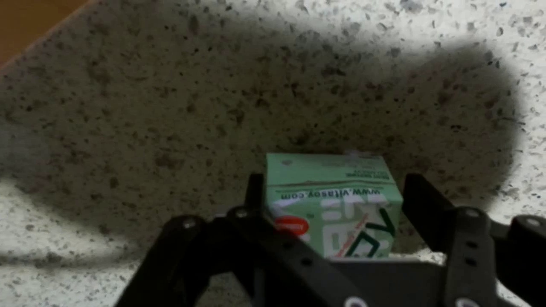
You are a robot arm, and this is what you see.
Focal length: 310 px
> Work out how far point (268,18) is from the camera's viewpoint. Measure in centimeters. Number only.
14.7
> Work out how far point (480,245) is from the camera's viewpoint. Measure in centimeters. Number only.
9.3
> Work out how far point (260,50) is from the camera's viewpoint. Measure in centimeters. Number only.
15.3
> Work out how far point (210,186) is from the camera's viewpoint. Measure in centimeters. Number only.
18.9
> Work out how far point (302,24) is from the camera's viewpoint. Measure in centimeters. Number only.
14.7
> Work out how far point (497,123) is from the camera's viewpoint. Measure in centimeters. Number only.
16.5
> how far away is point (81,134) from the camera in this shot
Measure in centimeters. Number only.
17.6
